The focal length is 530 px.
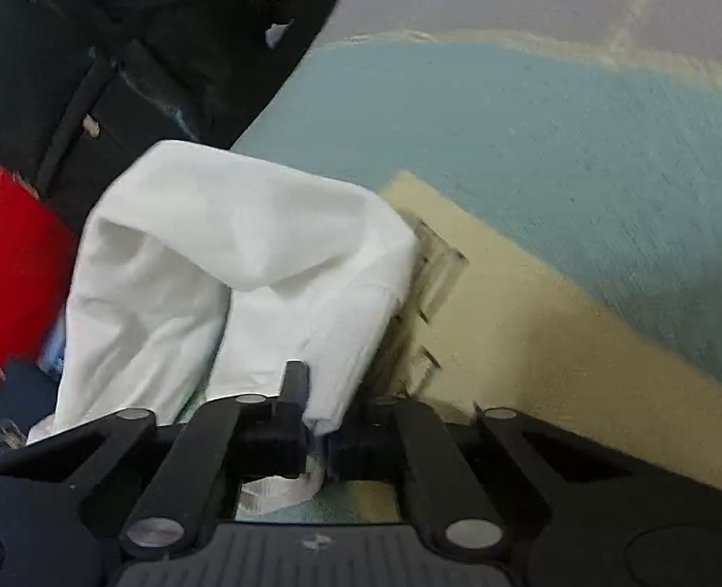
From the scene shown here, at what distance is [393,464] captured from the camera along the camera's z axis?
0.299 ft

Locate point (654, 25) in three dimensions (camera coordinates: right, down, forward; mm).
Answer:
(84, -72, 121)

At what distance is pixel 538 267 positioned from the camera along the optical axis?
0.119 m

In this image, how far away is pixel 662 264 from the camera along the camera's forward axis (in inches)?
3.71

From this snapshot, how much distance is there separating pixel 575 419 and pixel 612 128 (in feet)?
0.237

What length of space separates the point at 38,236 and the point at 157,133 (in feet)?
1.053

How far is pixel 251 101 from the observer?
1.351 ft

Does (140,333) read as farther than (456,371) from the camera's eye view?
Yes

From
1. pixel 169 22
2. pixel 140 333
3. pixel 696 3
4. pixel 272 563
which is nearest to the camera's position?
pixel 272 563

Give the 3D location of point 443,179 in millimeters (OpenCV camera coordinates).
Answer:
(26, -35, 165)

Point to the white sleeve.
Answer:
[227,276]

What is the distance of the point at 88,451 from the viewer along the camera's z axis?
76 mm

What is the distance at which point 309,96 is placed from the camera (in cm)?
32.5

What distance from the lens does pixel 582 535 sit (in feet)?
0.192

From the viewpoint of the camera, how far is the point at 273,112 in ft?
1.234

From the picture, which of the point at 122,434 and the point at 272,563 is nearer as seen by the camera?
the point at 272,563

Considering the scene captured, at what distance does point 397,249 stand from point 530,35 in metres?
0.097

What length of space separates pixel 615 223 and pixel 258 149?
291 millimetres
